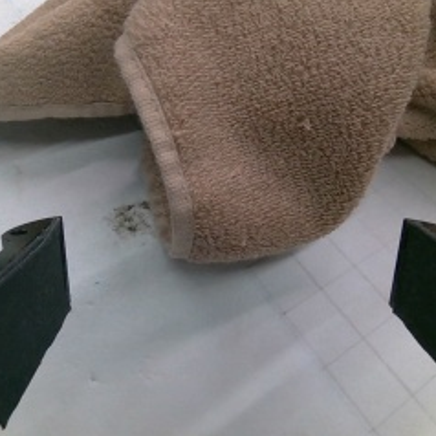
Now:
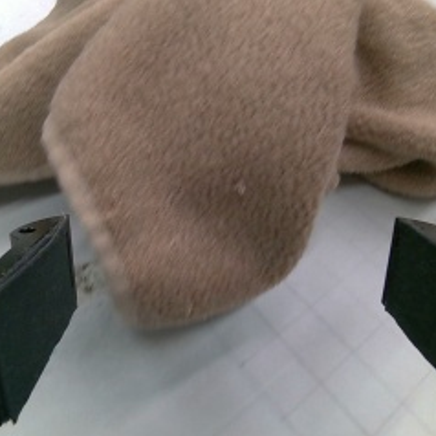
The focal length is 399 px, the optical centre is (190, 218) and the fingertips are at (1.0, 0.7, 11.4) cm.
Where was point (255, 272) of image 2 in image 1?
[310, 215]
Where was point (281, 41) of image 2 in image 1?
out of view
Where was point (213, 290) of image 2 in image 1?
[268, 227]
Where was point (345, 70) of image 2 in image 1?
[424, 13]
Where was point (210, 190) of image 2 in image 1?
[274, 125]
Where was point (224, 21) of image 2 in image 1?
out of view
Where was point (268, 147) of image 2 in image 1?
[339, 84]
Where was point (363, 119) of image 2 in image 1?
[426, 80]
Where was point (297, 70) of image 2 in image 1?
[375, 10]
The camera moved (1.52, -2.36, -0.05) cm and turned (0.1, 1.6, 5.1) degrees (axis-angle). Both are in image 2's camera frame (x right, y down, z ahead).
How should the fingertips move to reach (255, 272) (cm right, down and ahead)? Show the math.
Match in image 1: (310, 215)
Lens distortion: small
With the camera's turn undone = (310, 215) rotated by (-0.1, -1.6, -5.1) degrees = (297, 206)
Disparity in y = 206 − 272 = -66 px
Pixels from centre = 206 − 218 = -12 px
Depth = (focal length × move down − pixels from centre × move ahead) ÷ disparity = (399 × (-2.36) − (-12) × (-0.05)) ÷ (-66) = (-941.64 − 0.6) ÷ (-66) = -942.24 ÷ (-66) = 14.3 cm
Right of the camera = (x − centre x) × depth ÷ focal length = (255 − 190) × 14.3 ÷ 399 = 2.3 cm
Down from the camera = (y − centre y) × depth ÷ focal length = (272 − 218) × 14.3 ÷ 399 = 1.9 cm
From the fingertips = (right, down, depth) − fingertips = (2.3, 1.9, 14.3) − (1.0, 0.7, 11.4) = (1.3, 1.2, 2.9) cm
Between the fingers? no
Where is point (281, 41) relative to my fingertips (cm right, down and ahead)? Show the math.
Match in image 1: out of view, so can't triangulate
Depth by eye ≈ 13.0 cm
Right of the camera = (x − centre x) × depth ÷ focal length = (281 − 190) × 13.0 ÷ 399 = 3.0 cm
Down from the camera = (y − centre y) × depth ÷ focal length = (41 − 218) × 13.0 ÷ 399 = -5.8 cm
From the fingertips = (right, down, depth) − fingertips = (3.0, -5.8, 13.0) − (1.0, 0.7, 11.4) = (2.0, -6.5, 1.6) cm
Between the fingers? no
